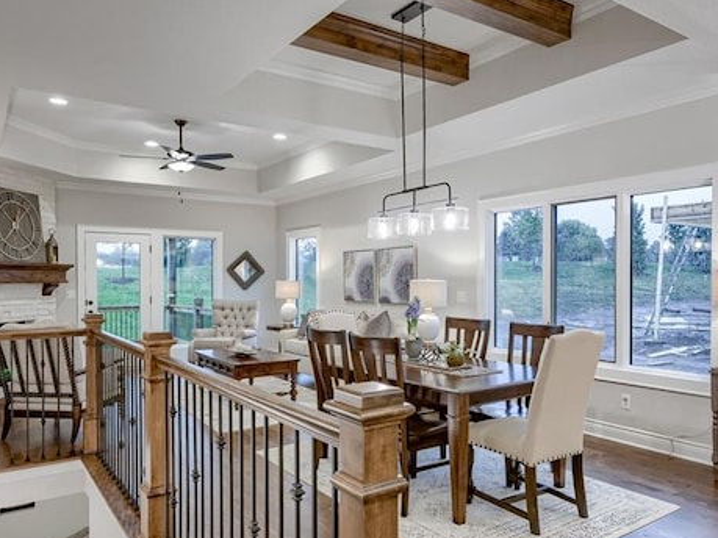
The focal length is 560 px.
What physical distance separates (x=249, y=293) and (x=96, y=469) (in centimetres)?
535

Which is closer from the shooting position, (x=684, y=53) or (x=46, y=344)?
(x=684, y=53)

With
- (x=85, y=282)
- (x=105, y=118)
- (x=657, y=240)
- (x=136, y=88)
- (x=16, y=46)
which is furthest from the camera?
(x=85, y=282)

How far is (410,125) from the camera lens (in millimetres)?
5150

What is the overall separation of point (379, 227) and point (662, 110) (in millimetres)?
2329

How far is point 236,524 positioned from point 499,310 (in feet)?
11.8

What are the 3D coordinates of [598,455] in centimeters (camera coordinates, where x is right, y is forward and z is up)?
(181, 419, -142)

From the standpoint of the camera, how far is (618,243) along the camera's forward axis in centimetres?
470

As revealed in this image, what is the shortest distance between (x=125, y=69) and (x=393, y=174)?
3954 millimetres

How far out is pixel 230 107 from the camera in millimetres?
4290

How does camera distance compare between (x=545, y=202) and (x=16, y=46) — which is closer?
(x=16, y=46)

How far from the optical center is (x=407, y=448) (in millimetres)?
3175

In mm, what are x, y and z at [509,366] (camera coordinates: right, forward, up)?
(1039, 3848, -681)

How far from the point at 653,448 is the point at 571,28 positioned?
315cm

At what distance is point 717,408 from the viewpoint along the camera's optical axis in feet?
12.3

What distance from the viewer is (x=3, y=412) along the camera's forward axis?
183 inches

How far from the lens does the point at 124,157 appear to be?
22.1 ft

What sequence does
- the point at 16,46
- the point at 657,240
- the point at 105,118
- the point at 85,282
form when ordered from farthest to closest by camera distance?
the point at 85,282 > the point at 105,118 > the point at 657,240 > the point at 16,46

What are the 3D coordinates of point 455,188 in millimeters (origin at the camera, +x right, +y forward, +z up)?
(1045, 6081, 864)

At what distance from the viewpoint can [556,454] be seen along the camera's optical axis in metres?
2.92

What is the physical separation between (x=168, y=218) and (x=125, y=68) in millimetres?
5085

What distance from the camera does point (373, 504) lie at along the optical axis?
50.1 inches

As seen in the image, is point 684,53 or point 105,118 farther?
point 105,118
